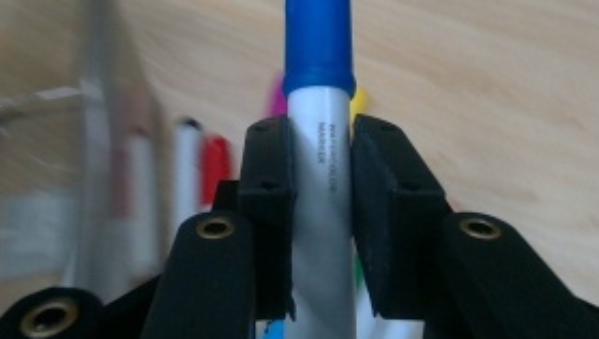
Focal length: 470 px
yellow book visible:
false
blue marker (x, y):
(318, 16)
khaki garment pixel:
no khaki garment in this image
